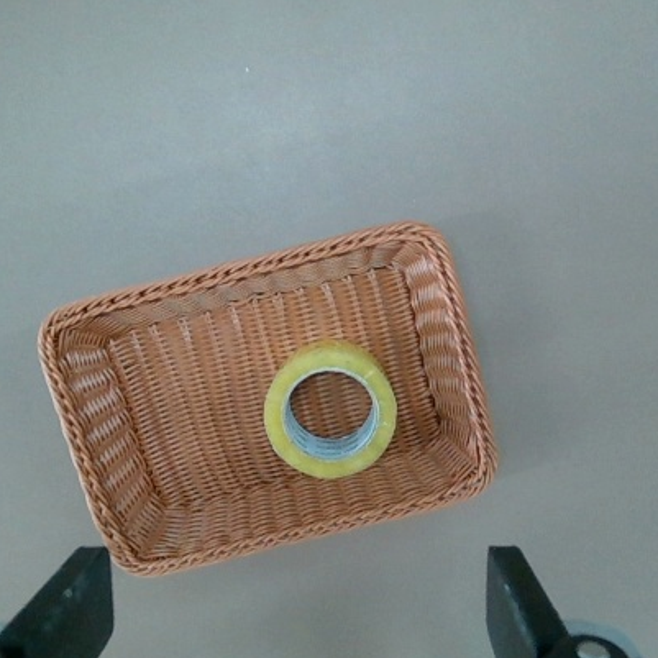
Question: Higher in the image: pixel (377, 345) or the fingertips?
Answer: In the image, pixel (377, 345) appears higher than the fingertips.

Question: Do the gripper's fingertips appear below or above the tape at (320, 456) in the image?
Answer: In the image, the gripper's fingertips are below the tape at (320, 456).

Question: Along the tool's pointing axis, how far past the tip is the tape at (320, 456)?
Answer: It's 381 mm.

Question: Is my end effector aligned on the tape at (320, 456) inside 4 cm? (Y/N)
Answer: N.

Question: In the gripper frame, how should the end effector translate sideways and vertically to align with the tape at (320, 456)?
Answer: The gripper should go 8 mm left and 90 mm down.

